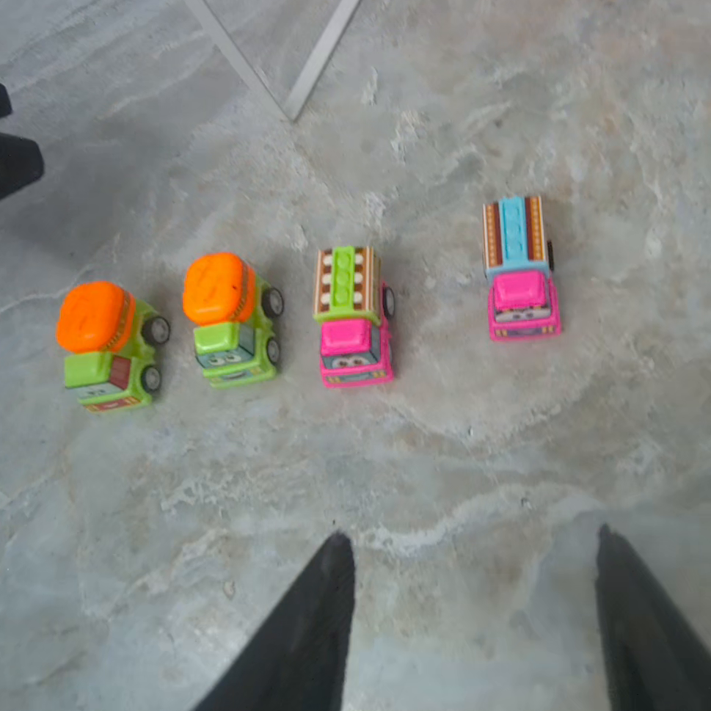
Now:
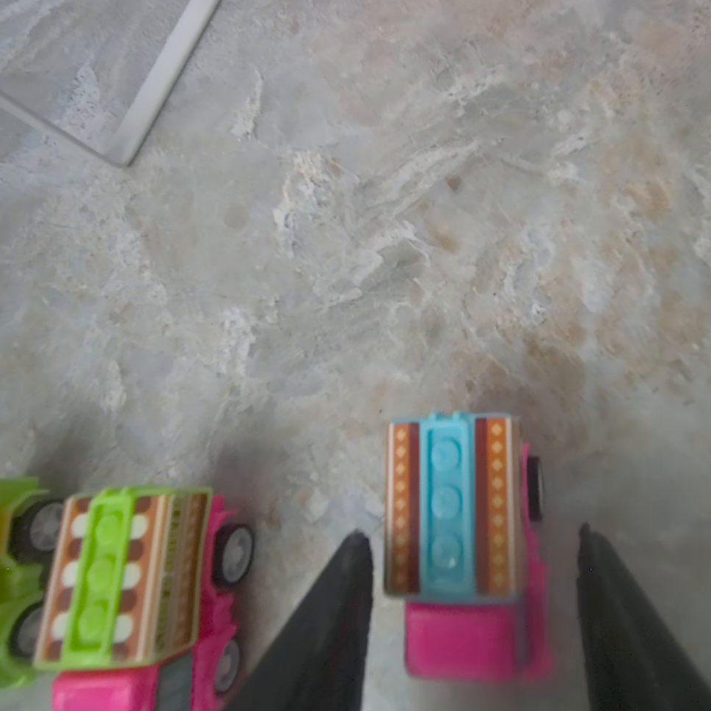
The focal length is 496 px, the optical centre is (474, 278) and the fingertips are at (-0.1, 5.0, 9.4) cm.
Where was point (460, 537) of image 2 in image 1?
[520, 242]
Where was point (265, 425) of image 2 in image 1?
[395, 248]
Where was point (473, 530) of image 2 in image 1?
[526, 238]
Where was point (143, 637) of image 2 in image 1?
[367, 302]
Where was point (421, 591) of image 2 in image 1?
[503, 264]
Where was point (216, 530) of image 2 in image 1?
[382, 286]
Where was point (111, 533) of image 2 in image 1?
[345, 262]
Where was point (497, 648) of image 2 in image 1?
[539, 286]
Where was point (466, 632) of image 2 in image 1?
[524, 280]
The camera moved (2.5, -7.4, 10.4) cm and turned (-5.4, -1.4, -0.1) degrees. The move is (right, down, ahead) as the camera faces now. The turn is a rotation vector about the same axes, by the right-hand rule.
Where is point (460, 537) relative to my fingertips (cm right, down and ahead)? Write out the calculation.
Match in image 1: (520, 242)
Lens distortion: small
Without the rotation = (520, 242) rotated by (5.4, 1.4, 0.1) degrees = (533, 194)
Disparity in y = 194 − 537 = -343 px
Pixels from centre = 194 − 278 = -84 px
Depth = (focal length × move down − pixels from centre × move ahead) / disparity = (496 × (-7.4) − (-84) × 10.4) / (-343) = (-3670.4 − (-873.6)) / (-343) = -2796.8 / (-343) = 8.2 cm
Right of the camera ≈ -0.2 cm
Down from the camera ≈ 4.0 cm
Offset = (right, down, depth) − fingertips = (-0.2, 4.0, 8.2) − (-0.1, 5.0, 9.4) = (-0.1, -1.0, -1.2) cm
Would the fingertips close on that exact spot? maybe
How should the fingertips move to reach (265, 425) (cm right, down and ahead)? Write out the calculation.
Match in image 1: (395, 248)
Lens distortion: small
Without the rotation = (395, 248) rotated by (5.4, 1.4, 0.1) degrees = (407, 201)
Disparity in y = 201 − 425 = -224 px
Pixels from centre = 201 − 278 = -77 px
Depth = (focal length × move down − pixels from centre × move ahead) / disparity = (496 × (-7.4) − (-77) × 10.4) / (-224) = (-3670.4 − (-800.8)) / (-224) = -2869.6 / (-224) = 12.8 cm
Right of the camera ≈ -5.4 cm
Down from the camera ≈ 3.5 cm
Offset = (right, down, depth) − fingertips = (-5.4, 3.5, 12.8) − (-0.1, 5.0, 9.4) = (-5.3, -1.5, 3.4) cm
Would the fingertips close on that exact spot? no
